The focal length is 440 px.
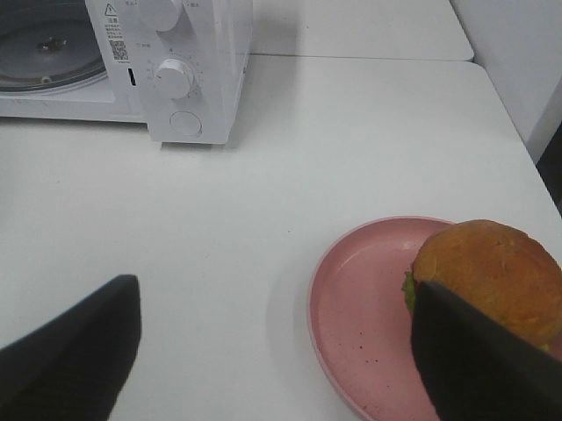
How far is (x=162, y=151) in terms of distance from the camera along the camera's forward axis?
0.54 meters

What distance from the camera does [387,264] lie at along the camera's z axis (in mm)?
412

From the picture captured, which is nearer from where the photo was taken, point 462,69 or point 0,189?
point 0,189

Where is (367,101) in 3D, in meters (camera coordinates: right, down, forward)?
(0.121, -0.130, 0.613)

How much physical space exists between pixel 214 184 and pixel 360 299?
0.21m

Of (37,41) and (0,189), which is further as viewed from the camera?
(37,41)

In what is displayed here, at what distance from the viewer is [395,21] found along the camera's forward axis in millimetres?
783

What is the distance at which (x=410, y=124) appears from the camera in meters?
0.57

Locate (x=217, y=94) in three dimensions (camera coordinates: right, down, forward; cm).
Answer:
(-6.9, -10.8, 47.6)

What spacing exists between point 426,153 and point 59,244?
16.55 inches

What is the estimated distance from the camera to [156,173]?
51.0 centimetres

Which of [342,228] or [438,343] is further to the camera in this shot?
[342,228]

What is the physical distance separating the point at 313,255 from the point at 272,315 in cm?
7.5

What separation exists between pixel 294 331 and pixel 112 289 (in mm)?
292

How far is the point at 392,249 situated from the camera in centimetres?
42.2

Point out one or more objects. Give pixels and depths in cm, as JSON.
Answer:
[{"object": "burger", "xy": [492, 276], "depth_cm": 29.3}, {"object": "pink plate", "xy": [360, 308], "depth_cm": 38.1}]

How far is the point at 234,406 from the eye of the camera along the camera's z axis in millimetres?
333

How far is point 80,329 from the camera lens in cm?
8.5
